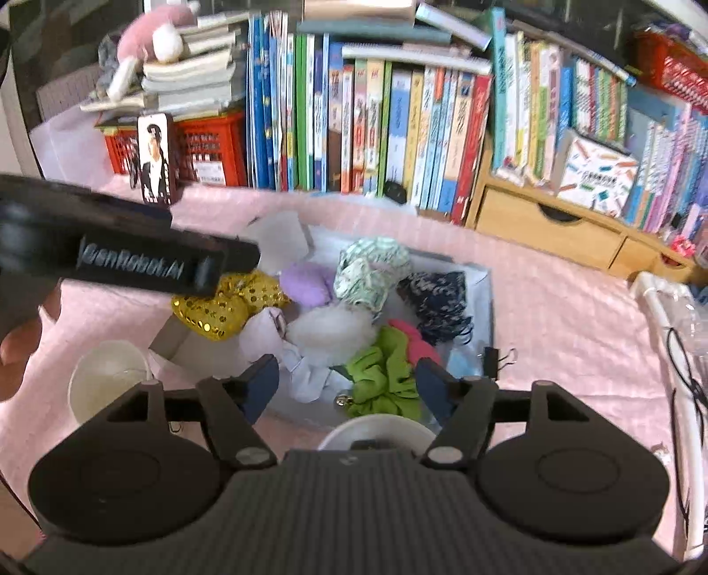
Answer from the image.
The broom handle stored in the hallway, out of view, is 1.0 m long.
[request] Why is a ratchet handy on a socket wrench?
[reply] It lets you keep turning a fastener by swinging the handle back and forth without lifting the socket off.
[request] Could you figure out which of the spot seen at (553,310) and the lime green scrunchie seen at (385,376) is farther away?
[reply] the spot seen at (553,310)
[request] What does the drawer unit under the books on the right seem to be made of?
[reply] It seems to be made of light-coloured wood.
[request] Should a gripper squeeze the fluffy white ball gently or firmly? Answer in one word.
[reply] Gently
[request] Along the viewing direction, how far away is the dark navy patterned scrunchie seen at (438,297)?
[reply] around 31.6 centimetres
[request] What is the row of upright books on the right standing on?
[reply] A wooden unit with drawers
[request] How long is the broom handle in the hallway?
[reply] 1.0 m
